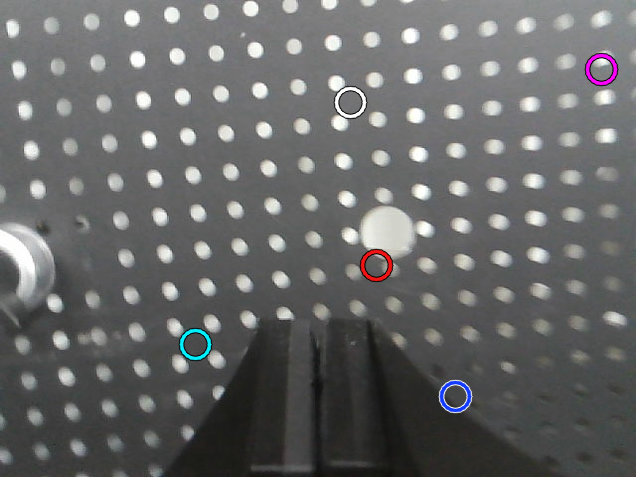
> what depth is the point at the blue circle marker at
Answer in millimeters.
about 192 millimeters
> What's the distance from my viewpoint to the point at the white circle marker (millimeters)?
about 193 millimeters
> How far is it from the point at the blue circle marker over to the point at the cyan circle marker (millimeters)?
about 104 millimeters
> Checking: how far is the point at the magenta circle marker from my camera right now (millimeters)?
about 180 millimeters
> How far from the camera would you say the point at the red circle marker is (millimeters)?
about 190 millimeters
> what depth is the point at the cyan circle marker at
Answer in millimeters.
about 199 millimeters
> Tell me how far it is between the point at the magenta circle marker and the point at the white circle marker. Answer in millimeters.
about 91 millimeters
